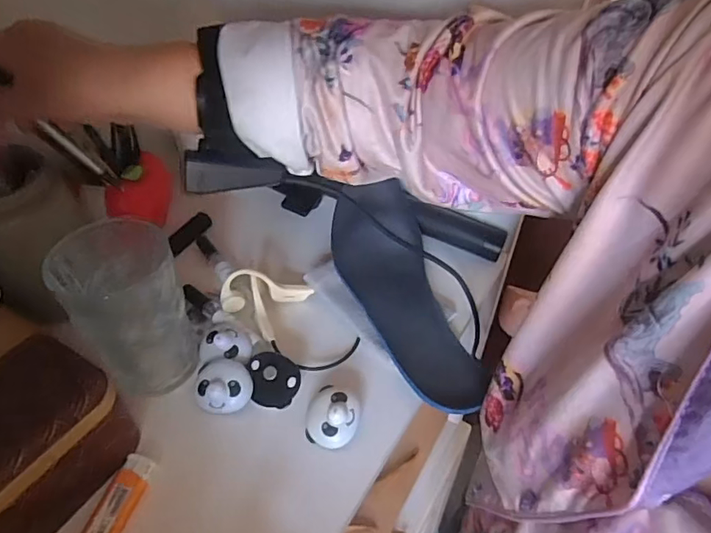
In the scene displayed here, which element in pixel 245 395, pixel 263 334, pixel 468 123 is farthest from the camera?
pixel 263 334

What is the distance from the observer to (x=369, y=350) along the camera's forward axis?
17.60 inches

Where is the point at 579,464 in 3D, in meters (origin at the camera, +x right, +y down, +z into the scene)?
(0.113, 0.100, 0.253)

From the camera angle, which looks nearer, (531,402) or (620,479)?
(620,479)

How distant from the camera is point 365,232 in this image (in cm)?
50.4

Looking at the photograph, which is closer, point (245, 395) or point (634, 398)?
point (634, 398)

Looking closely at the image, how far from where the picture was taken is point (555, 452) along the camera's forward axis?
273 mm

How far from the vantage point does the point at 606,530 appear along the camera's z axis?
230 millimetres

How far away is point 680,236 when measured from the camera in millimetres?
222

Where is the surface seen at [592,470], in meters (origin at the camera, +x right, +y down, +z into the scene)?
(0.118, 0.101, 0.249)

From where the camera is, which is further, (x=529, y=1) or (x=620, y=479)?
(x=529, y=1)

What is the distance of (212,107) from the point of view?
13.70 inches

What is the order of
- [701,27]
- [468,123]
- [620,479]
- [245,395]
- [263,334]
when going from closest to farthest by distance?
[701,27]
[620,479]
[468,123]
[245,395]
[263,334]

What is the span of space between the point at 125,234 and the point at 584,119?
0.995 feet

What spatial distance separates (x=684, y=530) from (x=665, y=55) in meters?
0.198

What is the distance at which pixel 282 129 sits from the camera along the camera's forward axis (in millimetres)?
352

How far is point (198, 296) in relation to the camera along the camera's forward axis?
47.6cm

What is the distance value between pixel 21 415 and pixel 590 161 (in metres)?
0.357

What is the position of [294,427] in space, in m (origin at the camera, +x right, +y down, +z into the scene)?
(-0.047, 0.124, 0.396)

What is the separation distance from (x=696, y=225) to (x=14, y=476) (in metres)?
0.375

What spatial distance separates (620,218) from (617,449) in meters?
0.113

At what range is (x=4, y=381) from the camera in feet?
1.088

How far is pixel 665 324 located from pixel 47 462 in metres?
0.341
